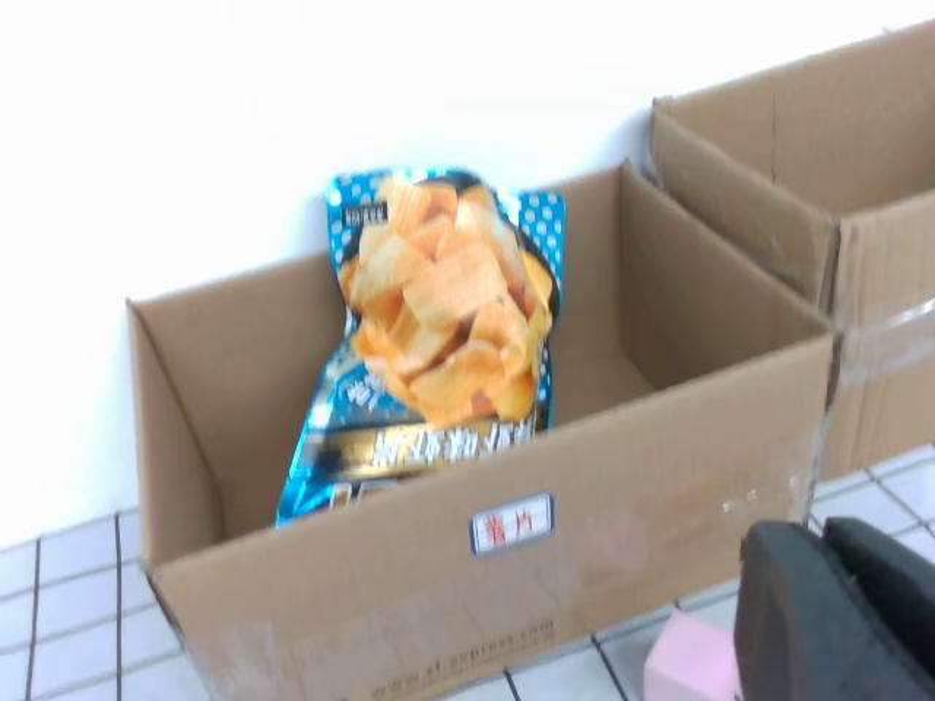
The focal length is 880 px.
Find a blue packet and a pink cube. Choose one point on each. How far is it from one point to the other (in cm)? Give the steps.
Blue packet: at (449, 263), depth ≈ 47.7 cm
Pink cube: at (693, 660), depth ≈ 40.7 cm
Gap across the image ≈ 22.1 cm
Depth gap = 47.7 - 40.7 = 7.0 cm
Straight-line distance = √(gap across the image² + depth gap²) = √(22.1² + 7.0²) = 23.2 cm
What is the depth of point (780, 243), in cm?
43.0
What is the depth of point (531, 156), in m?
0.53
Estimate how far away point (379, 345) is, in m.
0.49
